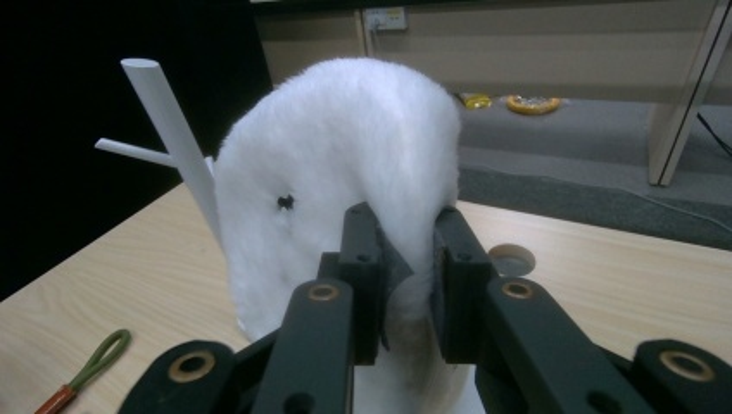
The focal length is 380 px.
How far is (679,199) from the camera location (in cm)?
139.3

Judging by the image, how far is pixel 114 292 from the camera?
45.2 cm

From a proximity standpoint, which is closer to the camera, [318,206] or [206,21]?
[318,206]

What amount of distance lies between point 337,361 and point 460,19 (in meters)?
1.636

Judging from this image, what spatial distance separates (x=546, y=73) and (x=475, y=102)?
2.843 feet

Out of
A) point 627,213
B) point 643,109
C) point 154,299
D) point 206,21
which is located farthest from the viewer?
point 643,109

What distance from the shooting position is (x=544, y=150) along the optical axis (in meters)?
1.775

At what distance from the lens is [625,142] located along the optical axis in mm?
1734

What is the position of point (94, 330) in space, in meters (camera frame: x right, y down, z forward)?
(-0.297, 0.135, 0.407)

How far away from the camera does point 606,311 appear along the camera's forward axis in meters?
0.337

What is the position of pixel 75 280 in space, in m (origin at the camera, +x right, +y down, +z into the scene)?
(-0.375, 0.095, 0.481)

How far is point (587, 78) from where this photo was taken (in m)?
1.360

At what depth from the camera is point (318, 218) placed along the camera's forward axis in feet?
0.413

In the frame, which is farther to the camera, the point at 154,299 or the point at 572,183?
the point at 572,183

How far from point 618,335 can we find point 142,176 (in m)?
0.964

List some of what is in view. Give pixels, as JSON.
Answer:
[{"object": "fur", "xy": [346, 156]}, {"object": "plush", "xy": [270, 171]}]

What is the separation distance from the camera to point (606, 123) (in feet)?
6.186

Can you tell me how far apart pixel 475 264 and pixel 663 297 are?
1.214ft
